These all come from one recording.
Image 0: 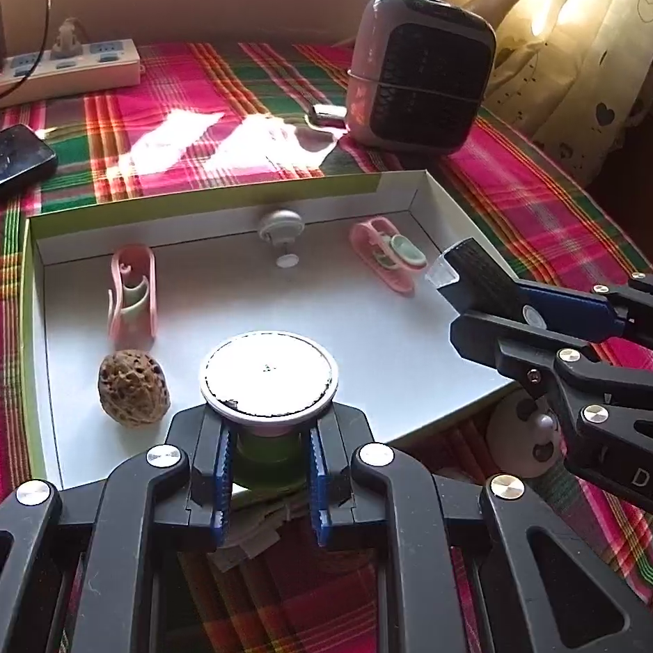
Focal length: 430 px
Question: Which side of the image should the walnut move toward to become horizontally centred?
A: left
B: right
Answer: B

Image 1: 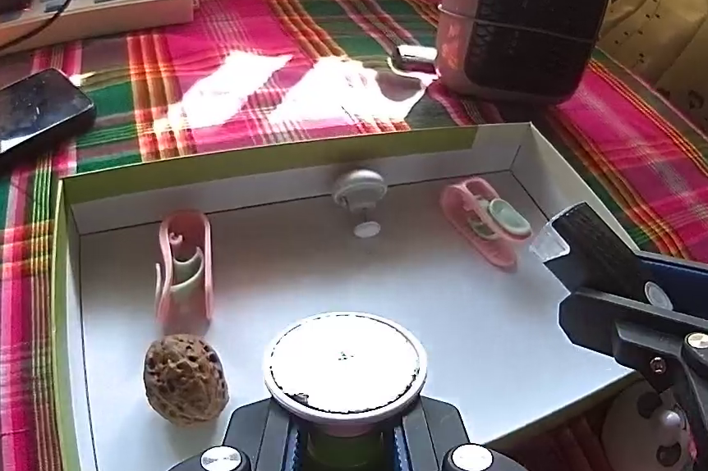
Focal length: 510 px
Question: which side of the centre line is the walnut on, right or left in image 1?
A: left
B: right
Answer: A

